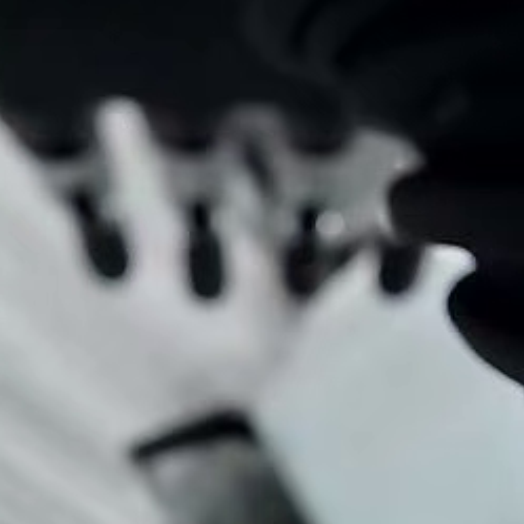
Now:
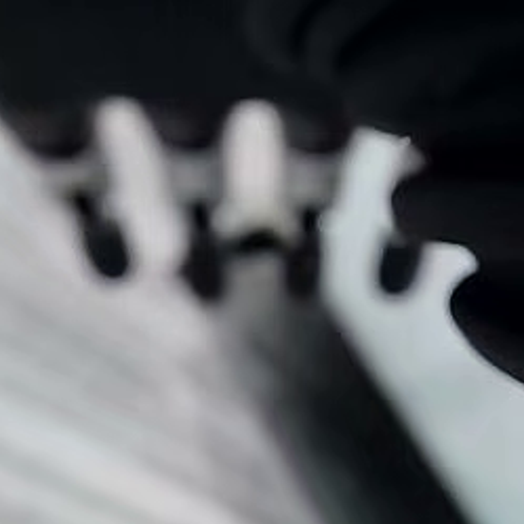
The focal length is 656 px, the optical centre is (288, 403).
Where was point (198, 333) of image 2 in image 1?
out of view
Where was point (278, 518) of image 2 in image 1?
out of view
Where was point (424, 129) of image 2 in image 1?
on the gripper
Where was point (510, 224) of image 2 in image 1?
on the gripper
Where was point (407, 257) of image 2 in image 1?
on the gripper
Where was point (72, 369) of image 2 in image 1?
out of view
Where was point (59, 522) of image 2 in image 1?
out of view
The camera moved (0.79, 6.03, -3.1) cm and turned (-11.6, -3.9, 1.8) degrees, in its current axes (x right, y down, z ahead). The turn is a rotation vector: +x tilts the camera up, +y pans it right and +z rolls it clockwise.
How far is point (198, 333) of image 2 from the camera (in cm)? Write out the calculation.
Match in image 1: out of view, so can't triangulate
Depth ≈ 62.3 cm
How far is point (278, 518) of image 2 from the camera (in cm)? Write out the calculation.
Match in image 1: out of view, so can't triangulate
Depth ≈ 57.4 cm
